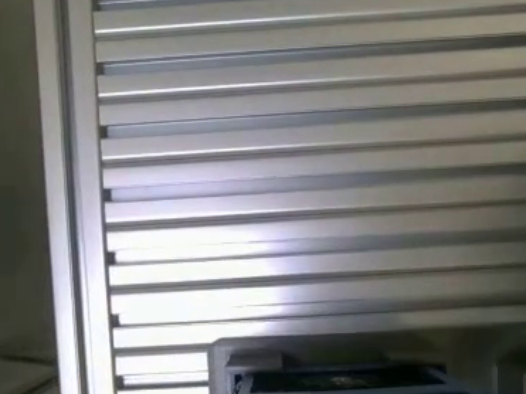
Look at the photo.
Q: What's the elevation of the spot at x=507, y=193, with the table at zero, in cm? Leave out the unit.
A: 0.0
